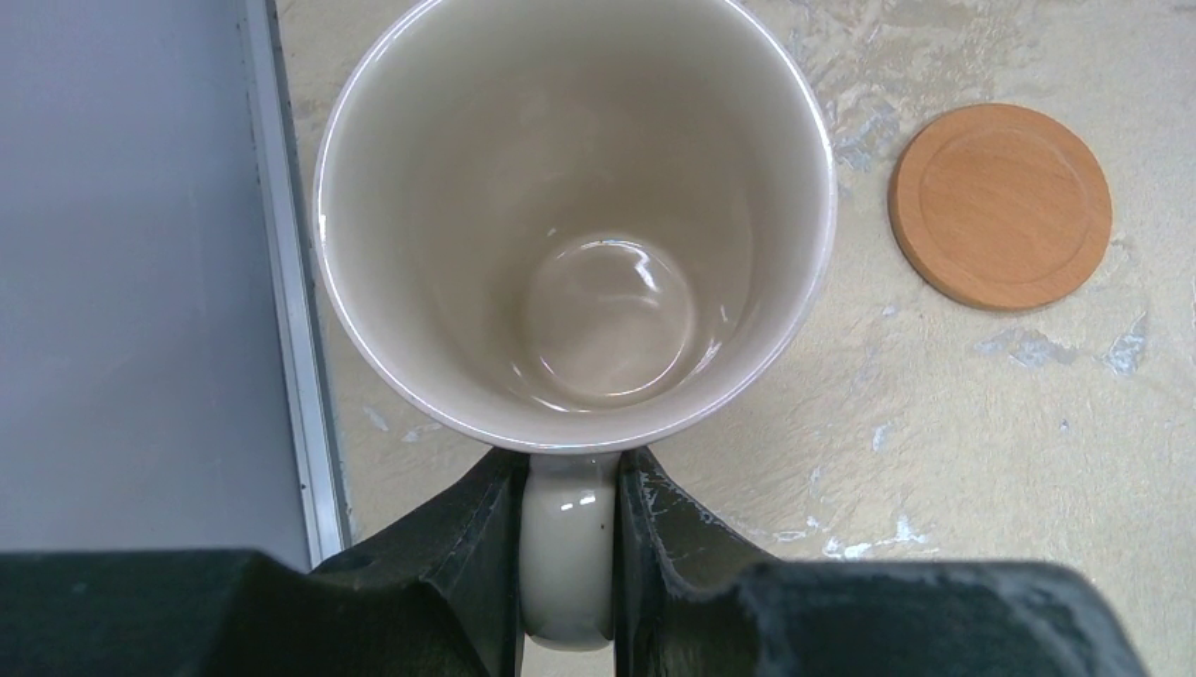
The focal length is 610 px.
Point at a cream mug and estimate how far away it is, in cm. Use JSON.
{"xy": [574, 196], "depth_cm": 17.3}
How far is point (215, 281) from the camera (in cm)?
25.5
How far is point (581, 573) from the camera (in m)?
0.12
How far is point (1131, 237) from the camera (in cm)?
25.4
